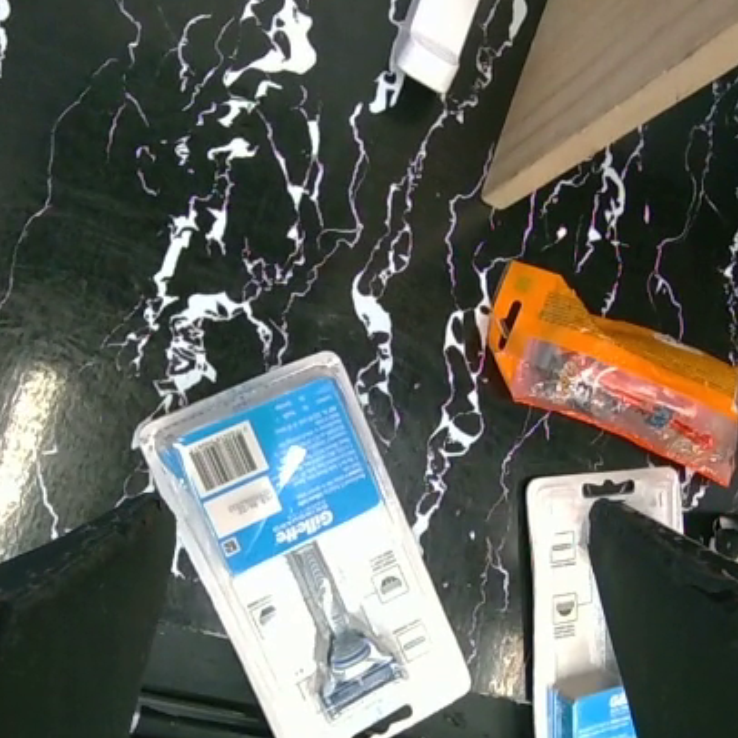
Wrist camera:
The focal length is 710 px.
Scanning the image column by column from left to right, which do you reach first, the orange pouch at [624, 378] or the blister card at [269, 473]?
A) the orange pouch
B) the blister card
B
If the orange pouch got shoved toward the blister card at [269, 473], would it move to the right from the camera's view?
A) yes
B) no
B
